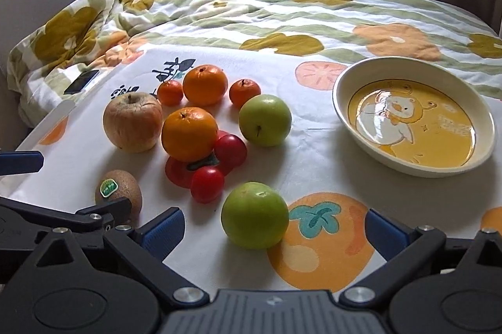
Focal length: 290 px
Which direction, left or right from the camera's perspective, does the dark phone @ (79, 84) travel if someone pushes it directly toward the green apple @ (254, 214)?
right
Is the horizontal gap from the kiwi to the left edge bigger than half the image width?
no
With y measured upward from the image's bottom edge, is the y of the dark phone greater than the y of the kiwi?
yes
Subtracting the camera distance of the kiwi from that of the dark phone, is the result positive or negative?
positive
Working leftmost-first in the camera view, which should be grasped before the other, the green apple or the dark phone?
the dark phone
Looking from the bottom of the picture upward, is the dark phone seen later than the kiwi?
yes
